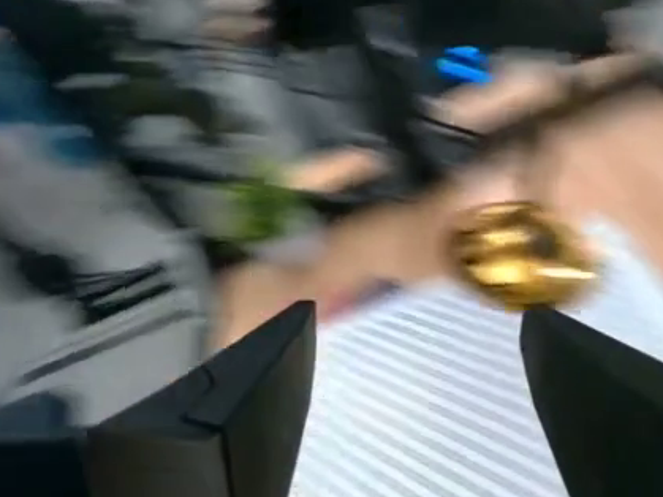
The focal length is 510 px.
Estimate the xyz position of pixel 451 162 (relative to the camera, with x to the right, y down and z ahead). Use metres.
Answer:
(0.182, -0.130, 0.761)

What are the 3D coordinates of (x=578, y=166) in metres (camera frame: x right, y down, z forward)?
(0.332, -0.110, 0.662)

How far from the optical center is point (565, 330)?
0.282 feet

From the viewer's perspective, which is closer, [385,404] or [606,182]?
[385,404]

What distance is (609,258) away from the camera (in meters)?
0.369

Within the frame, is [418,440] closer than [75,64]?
Yes

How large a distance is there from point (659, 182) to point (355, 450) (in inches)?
19.26

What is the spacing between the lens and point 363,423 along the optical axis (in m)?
0.371

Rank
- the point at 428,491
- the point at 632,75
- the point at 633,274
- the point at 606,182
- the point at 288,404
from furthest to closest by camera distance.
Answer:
the point at 632,75
the point at 606,182
the point at 633,274
the point at 428,491
the point at 288,404

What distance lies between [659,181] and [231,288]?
0.614 m

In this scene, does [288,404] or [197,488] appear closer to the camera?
[197,488]

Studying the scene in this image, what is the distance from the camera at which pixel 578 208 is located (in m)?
0.614

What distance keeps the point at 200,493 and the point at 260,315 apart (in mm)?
699

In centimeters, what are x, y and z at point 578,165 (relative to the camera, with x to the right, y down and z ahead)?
(33.3, -11.2, 66.5)

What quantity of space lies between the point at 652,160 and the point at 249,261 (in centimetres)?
60.2

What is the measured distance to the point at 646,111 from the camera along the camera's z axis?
0.672m

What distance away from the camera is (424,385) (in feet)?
1.206

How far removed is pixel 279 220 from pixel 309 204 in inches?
2.00

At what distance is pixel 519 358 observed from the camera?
0.348m

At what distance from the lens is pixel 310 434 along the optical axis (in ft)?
1.257

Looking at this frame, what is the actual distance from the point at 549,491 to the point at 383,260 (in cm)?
44.6

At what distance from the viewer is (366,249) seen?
2.434 feet

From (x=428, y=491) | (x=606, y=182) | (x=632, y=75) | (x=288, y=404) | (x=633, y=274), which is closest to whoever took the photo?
(x=288, y=404)
